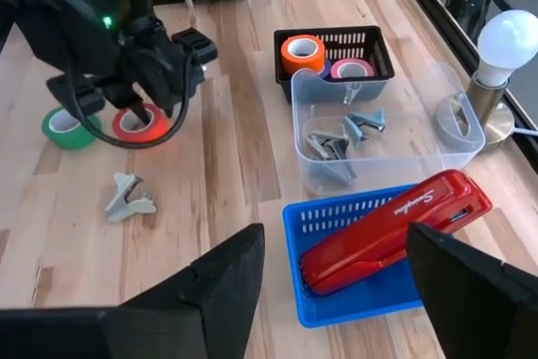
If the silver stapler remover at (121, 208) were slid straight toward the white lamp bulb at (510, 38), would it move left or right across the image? Right.
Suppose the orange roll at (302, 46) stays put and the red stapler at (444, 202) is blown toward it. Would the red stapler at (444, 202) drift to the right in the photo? No.
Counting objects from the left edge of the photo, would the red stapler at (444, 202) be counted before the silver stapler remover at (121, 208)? No.
